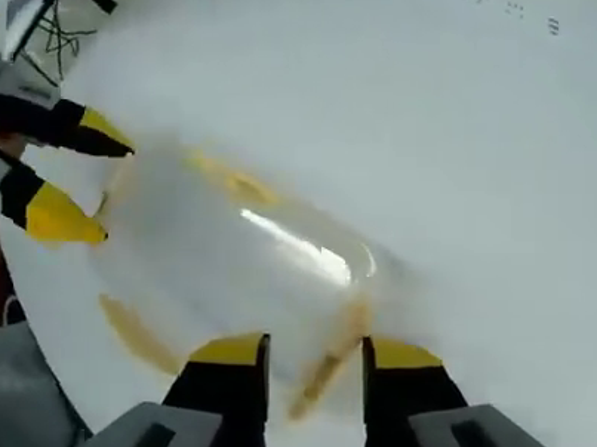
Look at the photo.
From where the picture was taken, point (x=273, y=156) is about 236 millimeters away.
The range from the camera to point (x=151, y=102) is 301 millimeters.
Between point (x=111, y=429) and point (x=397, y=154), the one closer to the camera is point (x=111, y=429).
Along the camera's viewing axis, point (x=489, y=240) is 175 millimeters out.
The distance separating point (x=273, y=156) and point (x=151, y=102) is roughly 177 millimeters.
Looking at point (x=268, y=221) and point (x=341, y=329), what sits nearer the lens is point (x=341, y=329).
